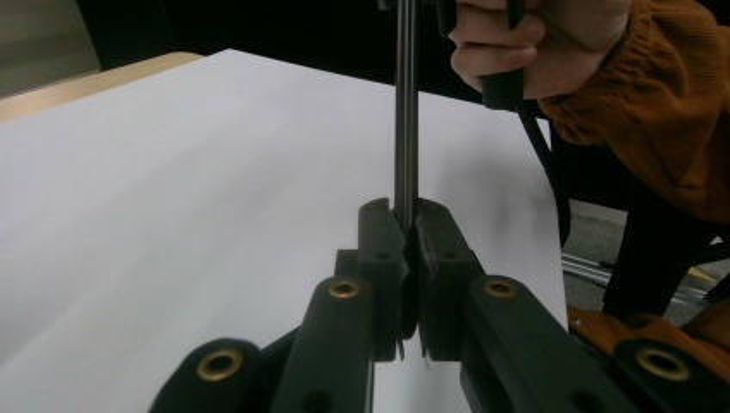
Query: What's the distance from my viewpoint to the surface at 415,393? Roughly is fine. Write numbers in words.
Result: One hundred eighty-three millimetres
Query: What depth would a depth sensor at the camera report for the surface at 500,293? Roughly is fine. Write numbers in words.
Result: Seventy millimetres
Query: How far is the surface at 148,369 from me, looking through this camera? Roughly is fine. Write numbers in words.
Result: One hundred seventy-seven millimetres
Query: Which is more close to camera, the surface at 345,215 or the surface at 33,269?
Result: The surface at 33,269
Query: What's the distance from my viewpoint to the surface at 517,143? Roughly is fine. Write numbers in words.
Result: Four hundred thirty-eight millimetres
